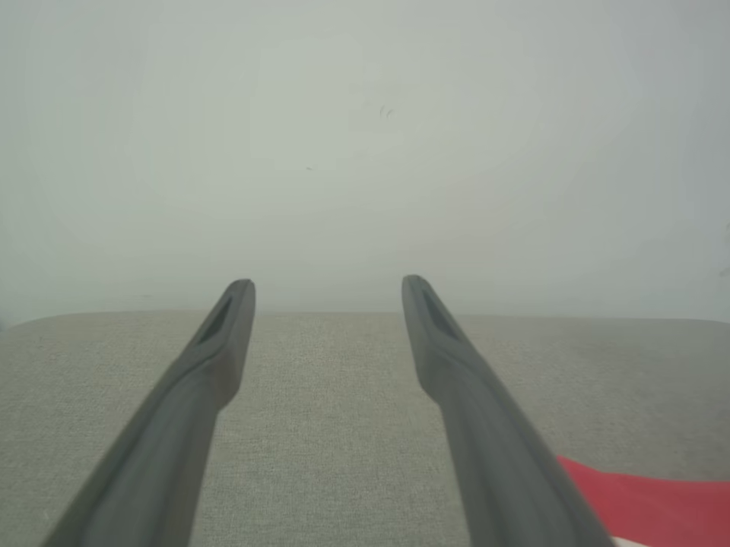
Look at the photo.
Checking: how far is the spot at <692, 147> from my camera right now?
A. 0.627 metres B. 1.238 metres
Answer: A. 0.627 metres
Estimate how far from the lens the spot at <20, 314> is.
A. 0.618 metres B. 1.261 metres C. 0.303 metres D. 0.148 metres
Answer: A. 0.618 metres
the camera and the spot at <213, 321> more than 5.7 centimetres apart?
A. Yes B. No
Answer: A. Yes
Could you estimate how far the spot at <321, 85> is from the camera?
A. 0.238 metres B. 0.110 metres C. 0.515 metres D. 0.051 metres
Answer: C. 0.515 metres
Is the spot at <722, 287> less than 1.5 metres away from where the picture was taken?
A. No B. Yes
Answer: B. Yes
